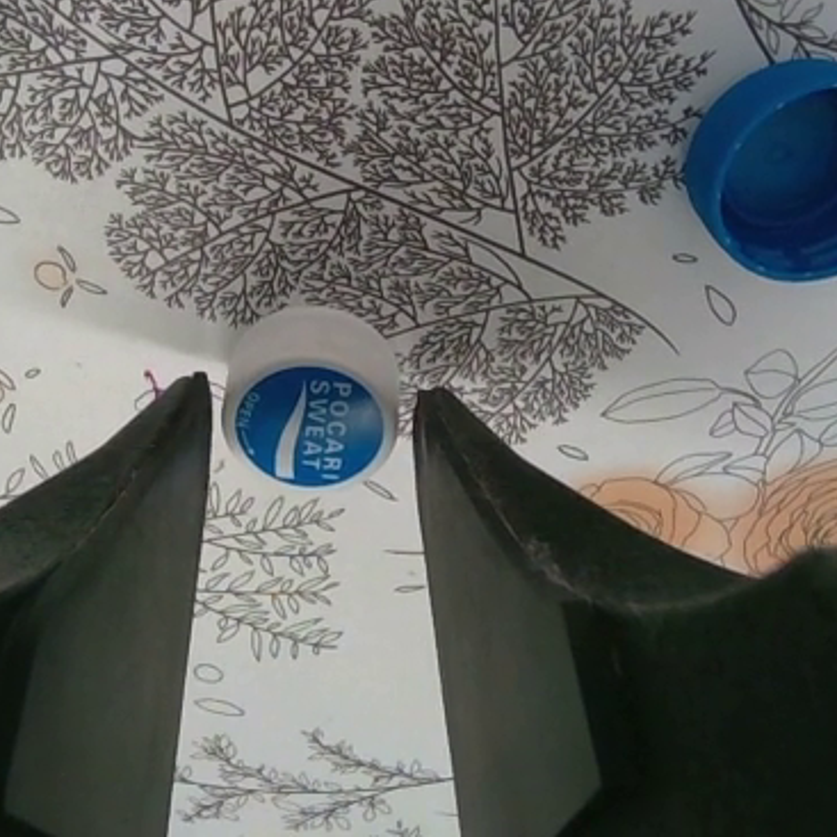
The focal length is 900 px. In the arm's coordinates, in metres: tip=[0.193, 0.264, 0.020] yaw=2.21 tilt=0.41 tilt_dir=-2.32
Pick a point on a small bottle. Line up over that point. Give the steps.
Small bottle: pixel (309, 420)
Spot straight below the gripper: (311, 401)
Offset right in the picture ≈ 0.000 m
Offset up in the picture ≈ 0.004 m
Picture right, in the arm's axes = (cos(yaw), sin(yaw)) = (cos(2.21), sin(2.21)) = (-0.597, 0.803)
Picture up, in the arm's axes = (-sin(yaw), cos(yaw)) = (-0.803, -0.597)
Move = offset right · picture right + offset up · picture up = 0.000 · (-0.597, 0.803) + 0.004 · (-0.803, -0.597) = (-0.003, -0.002) m
New position = tip + move = (0.193, 0.264) + (-0.003, -0.002) = (0.190, 0.262) m
Length of the move = √((-0.003)² + (-0.002)²) = 0.004 m
Already lined up (within 0.02 m)? 0.004 < 0.02, so yes
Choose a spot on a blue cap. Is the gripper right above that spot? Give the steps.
Blue cap: pixel (810, 163)
Spot straight below the gripper: (311, 401)
Offset right in the picture ≈ 0.075 m
Offset up in the picture ≈ 0.040 m
Picture right, in the arm's axes = (cos(yaw), sin(yaw)) = (cos(2.21), sin(2.21)) = (-0.597, 0.803)
Picture up, in the arm's axes = (-sin(yaw), cos(yaw)) = (-0.803, -0.597)
Move = offset right · picture right + offset up · picture up = 0.075 · (-0.597, 0.803) + 0.040 · (-0.803, -0.597) = (-0.077, 0.036) m
New position = tip + move = (0.193, 0.264) + (-0.077, 0.036) = (0.116, 0.300) m
Length of the move = √((-0.077)² + 0.036²) = 0.085 m
Lined up (within 0.02 m)? 0.085 ≥ 0.02, so no
